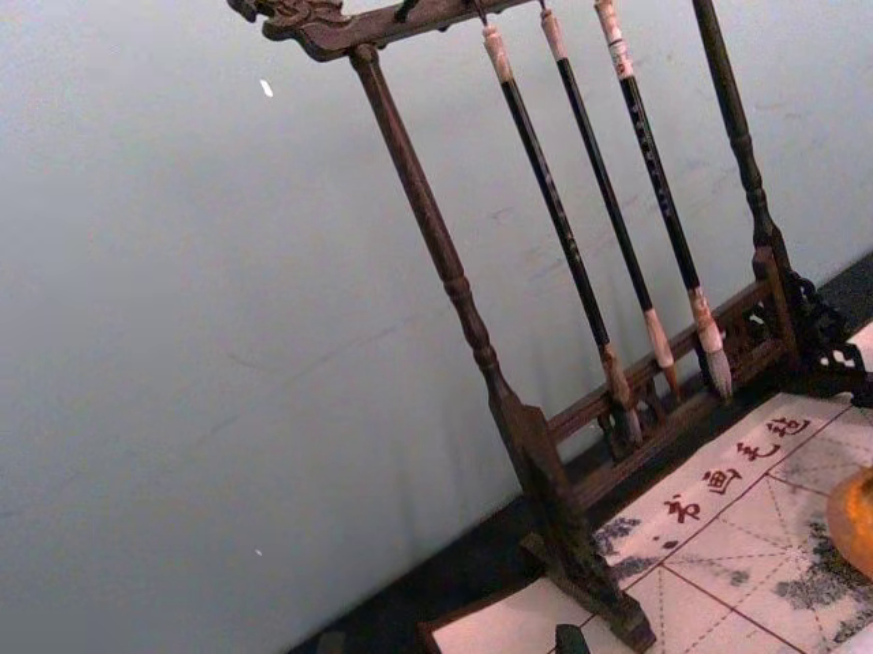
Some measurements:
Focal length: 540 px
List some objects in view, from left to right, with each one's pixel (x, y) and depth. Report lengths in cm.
1. black calligraphy brush: [621, 394], 29.0 cm
2. black calligraphy brush: [718, 365], 31.0 cm
3. white calligraphy mat: [733, 551], 26.8 cm
4. wooden brush stand: [779, 322], 34.9 cm

